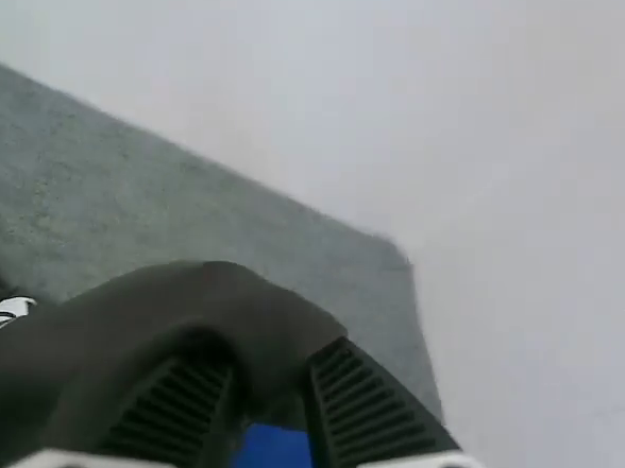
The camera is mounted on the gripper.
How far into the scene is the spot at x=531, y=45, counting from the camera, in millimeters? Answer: 529 mm
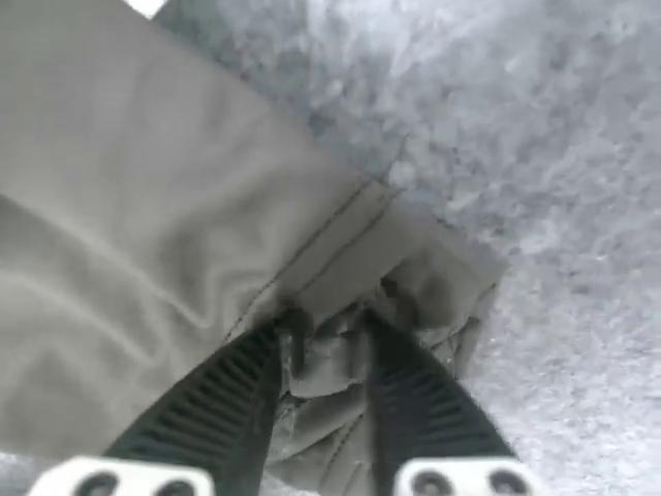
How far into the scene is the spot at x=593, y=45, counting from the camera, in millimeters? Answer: 111 mm
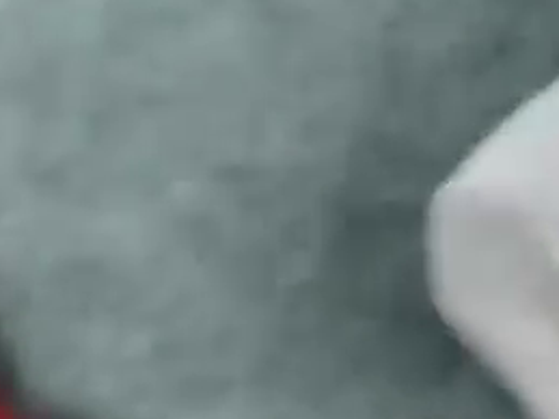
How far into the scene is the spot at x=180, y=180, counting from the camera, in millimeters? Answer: 186 mm
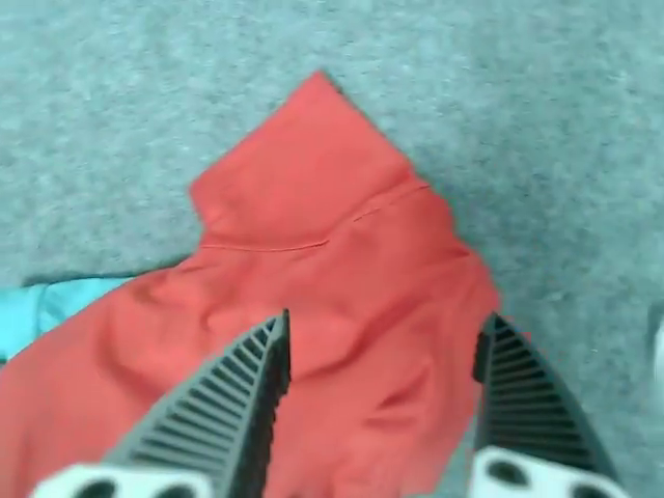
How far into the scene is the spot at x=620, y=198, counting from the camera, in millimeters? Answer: 224 mm
